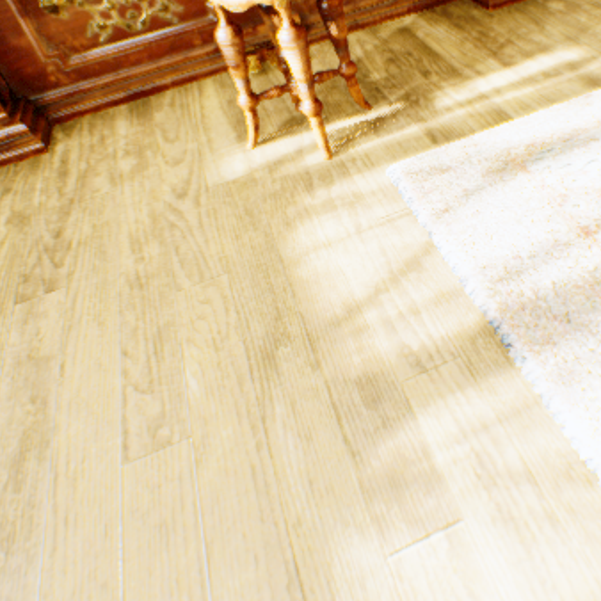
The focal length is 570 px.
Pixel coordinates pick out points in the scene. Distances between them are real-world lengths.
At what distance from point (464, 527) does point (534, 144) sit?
45.3 inches

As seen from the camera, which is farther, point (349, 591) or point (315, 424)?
point (315, 424)

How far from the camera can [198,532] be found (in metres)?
1.23

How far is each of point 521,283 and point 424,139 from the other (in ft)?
2.53

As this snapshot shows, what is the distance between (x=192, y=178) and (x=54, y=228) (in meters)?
0.49

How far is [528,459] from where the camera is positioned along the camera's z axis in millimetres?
1120

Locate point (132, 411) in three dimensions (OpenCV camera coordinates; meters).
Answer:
(-0.38, 0.24, 1.47)

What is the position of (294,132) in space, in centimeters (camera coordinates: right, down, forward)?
(-2, -65, 213)

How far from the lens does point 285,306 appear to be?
156 cm

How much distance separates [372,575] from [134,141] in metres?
1.90

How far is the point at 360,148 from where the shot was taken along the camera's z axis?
195 cm

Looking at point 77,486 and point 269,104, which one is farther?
point 269,104

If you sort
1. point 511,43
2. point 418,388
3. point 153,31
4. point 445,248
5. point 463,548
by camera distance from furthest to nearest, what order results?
point 153,31
point 511,43
point 445,248
point 418,388
point 463,548

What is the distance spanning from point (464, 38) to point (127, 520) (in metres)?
2.18

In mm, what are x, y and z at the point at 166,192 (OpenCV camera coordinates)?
(-463, -393, 2063)

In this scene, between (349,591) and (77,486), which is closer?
(349,591)

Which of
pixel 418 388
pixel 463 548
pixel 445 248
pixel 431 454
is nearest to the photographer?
pixel 463 548

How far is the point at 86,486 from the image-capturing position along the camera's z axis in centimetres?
137

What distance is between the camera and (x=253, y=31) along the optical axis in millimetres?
2510

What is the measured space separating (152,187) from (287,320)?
35.3 inches

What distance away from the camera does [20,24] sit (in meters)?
2.36

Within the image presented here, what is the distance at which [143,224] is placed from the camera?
197cm

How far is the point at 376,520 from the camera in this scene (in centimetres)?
114
